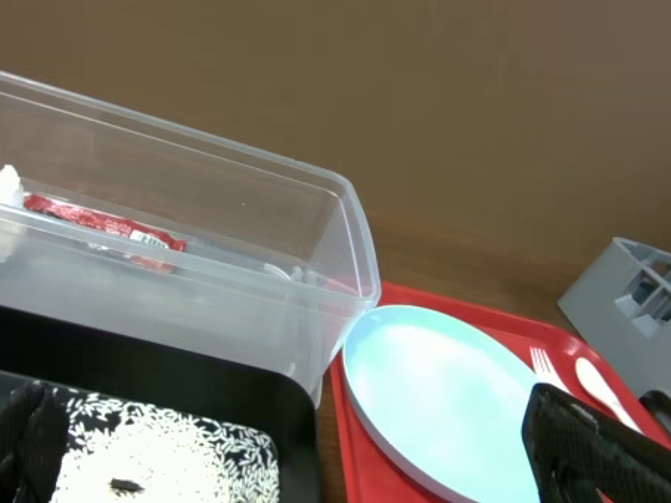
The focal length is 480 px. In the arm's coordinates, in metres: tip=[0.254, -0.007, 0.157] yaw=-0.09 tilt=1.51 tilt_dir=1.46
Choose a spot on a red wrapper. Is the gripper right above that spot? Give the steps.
Red wrapper: pixel (74, 210)
Spot straight below the gripper: below the image
Gap right in the image ≈ -0.147 m
Gap up in the image ≈ 0.297 m
Image right, in the arm's axes = (cos(yaw), sin(yaw)) = (cos(-0.09), sin(-0.09)) = (0.996, -0.090)
Image up, in the arm's axes = (-sin(yaw), cos(yaw)) = (0.090, 0.996)
Move = gap right * image right + gap up * image up = -0.147 * (0.996, -0.090) + 0.297 * (0.090, 0.996) = (-0.120, 0.309) m
Goal = tip + move = (0.254, -0.007) + (-0.120, 0.309) = (0.134, 0.302) m
Length of the move = sqrt((-0.120)^2 + 0.309^2) = 0.331 m
Lined up (within 0.02 m)? 0.331 >= 0.02, so no
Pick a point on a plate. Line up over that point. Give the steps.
Plate: pixel (440, 384)
Spot straight below the gripper: below the image
Gap right in the image ≈ 0.173 m
Gap up in the image ≈ 0.205 m
Image right, in the arm's axes = (cos(yaw), sin(yaw)) = (cos(-0.09), sin(-0.09)) = (0.996, -0.090)
Image up, in the arm's axes = (-sin(yaw), cos(yaw)) = (0.090, 0.996)
Move = gap right * image right + gap up * image up = 0.173 * (0.996, -0.090) + 0.205 * (0.090, 0.996) = (0.191, 0.189) m
Goal = tip + move = (0.254, -0.007) + (0.191, 0.189) = (0.445, 0.182) m
Length of the move = sqrt(0.191^2 + 0.189^2) = 0.269 m
Lined up before the move (within 0.02 m)? 0.269 >= 0.02, so no
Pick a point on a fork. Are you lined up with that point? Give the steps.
Fork: pixel (541, 363)
Spot straight below the gripper: below the image
Gap right in the image ≈ 0.292 m
Gap up in the image ≈ 0.261 m
Image right, in the arm's axes = (cos(yaw), sin(yaw)) = (cos(-0.09), sin(-0.09)) = (0.996, -0.090)
Image up, in the arm's axes = (-sin(yaw), cos(yaw)) = (0.090, 0.996)
Move = gap right * image right + gap up * image up = 0.292 * (0.996, -0.090) + 0.261 * (0.090, 0.996) = (0.314, 0.234) m
Goal = tip + move = (0.254, -0.007) + (0.314, 0.234) = (0.568, 0.227) m
Length of the move = sqrt(0.314^2 + 0.234^2) = 0.392 m
Lined up (within 0.02 m)? 0.392 >= 0.02, so no
